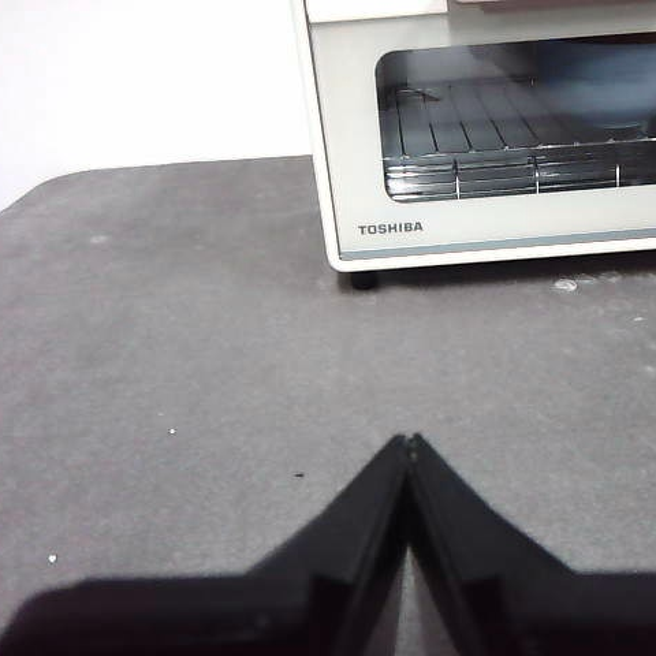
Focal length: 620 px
| Up/down (gripper camera) from the gripper's centerline to the blue bowl at <615, 81> | Up |
| the blue bowl at <615, 81> lateral position vs fingertips | 5 inches to the right |
| the blue bowl at <615, 81> offset from the jaw tips along pointing direction | 11 inches |
